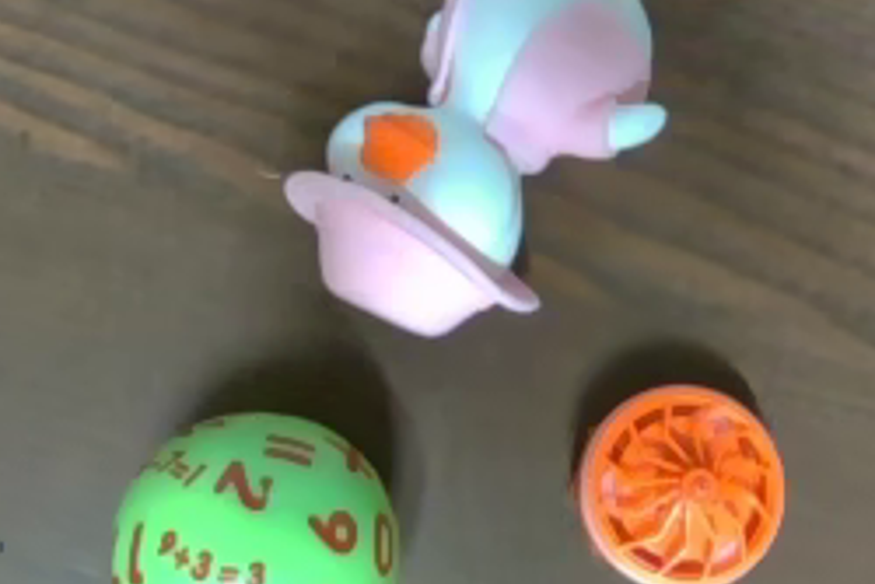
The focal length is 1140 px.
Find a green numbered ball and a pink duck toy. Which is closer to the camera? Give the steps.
Green numbered ball: pixel (257, 536), depth ≈ 23.1 cm
Pink duck toy: pixel (537, 33), depth ≈ 26.6 cm
Compare the depths: 23.1 < 26.6
Closer: green numbered ball
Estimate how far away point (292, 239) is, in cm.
30.5
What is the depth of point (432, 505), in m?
0.30
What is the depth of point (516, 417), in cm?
30.5
